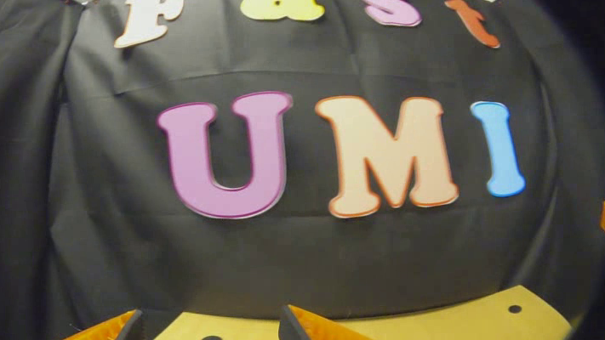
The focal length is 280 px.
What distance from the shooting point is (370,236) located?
605 mm

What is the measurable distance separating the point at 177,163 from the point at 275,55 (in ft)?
1.264

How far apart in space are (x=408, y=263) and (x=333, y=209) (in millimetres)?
258

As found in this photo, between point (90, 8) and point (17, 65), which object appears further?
point (90, 8)

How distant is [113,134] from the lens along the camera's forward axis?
1.881 feet

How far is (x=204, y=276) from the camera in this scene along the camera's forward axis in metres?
0.594

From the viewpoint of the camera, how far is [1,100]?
0.346 m

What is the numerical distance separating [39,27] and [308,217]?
3.381 feet

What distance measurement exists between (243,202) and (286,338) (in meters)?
0.489

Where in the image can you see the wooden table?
(431, 335)

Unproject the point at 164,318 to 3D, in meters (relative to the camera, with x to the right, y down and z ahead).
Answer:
(-0.358, 0.482, 0.588)

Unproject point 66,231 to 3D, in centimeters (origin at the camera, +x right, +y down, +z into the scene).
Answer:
(-64.0, 18.9, 52.5)

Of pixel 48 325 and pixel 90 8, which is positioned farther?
pixel 90 8

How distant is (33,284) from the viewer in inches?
15.53

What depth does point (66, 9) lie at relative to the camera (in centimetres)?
52.9

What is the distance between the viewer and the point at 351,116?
0.606 metres

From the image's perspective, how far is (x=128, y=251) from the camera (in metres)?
0.582
